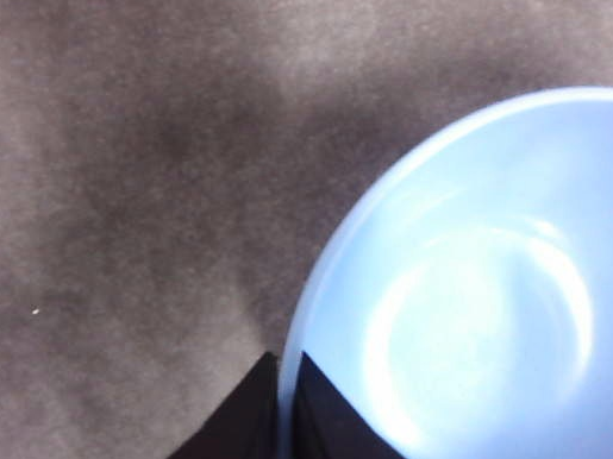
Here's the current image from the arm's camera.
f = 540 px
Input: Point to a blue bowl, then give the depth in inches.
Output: 492,333, 7 in
